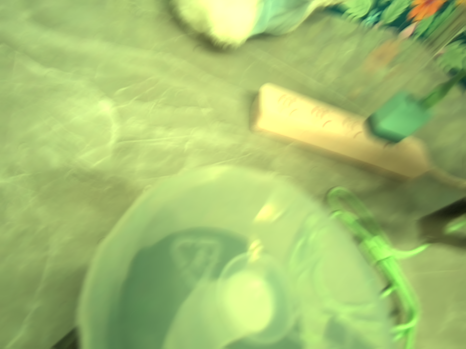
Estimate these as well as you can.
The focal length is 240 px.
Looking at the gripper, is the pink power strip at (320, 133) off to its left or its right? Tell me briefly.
right
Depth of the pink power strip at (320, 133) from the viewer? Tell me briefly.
It's 26.4 centimetres away.
